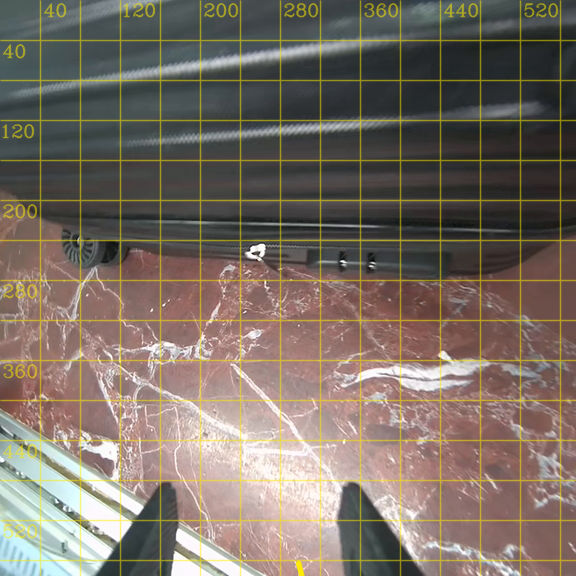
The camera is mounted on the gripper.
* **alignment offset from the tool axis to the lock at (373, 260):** right: 65 mm / up: 21 mm
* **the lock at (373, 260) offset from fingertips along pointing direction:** 125 mm
